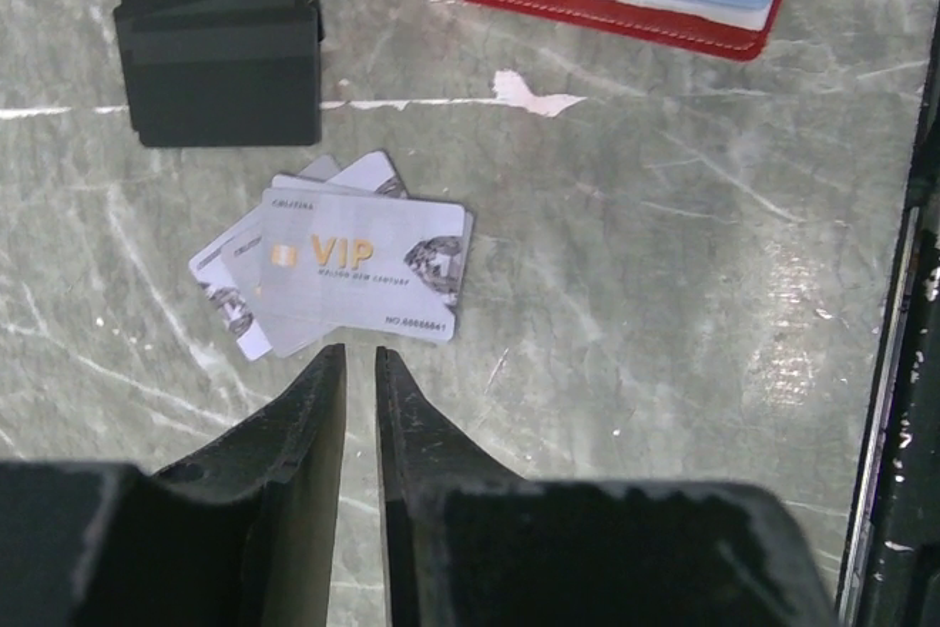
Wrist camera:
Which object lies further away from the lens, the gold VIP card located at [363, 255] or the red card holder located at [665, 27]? the gold VIP card
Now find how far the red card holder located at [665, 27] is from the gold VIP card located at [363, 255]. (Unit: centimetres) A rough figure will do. about 13 cm
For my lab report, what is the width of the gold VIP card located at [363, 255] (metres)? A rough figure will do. about 0.05 m
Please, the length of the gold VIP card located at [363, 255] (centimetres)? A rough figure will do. about 9 cm
